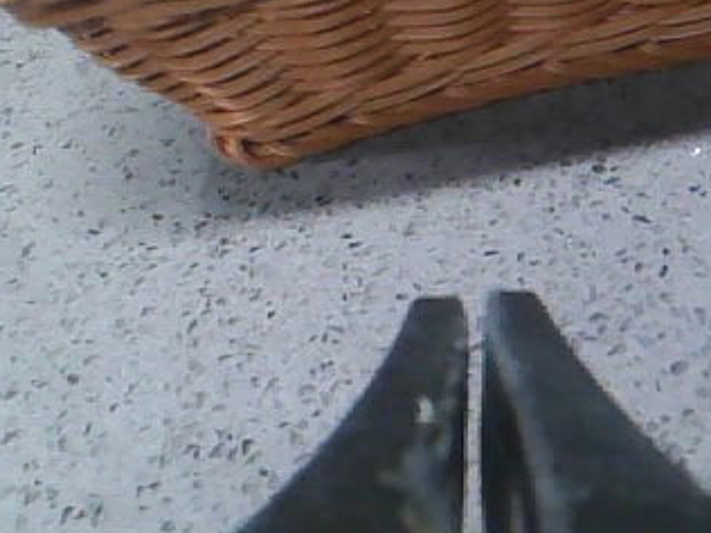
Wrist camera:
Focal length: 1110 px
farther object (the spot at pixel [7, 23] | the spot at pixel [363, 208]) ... spot at pixel [7, 23]
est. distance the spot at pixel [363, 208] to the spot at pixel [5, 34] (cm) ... 13.6
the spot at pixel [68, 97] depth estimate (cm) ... 26.6
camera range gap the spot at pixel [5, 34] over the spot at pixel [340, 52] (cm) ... 9.3
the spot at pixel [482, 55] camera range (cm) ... 20.8
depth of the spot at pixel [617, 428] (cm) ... 8.5
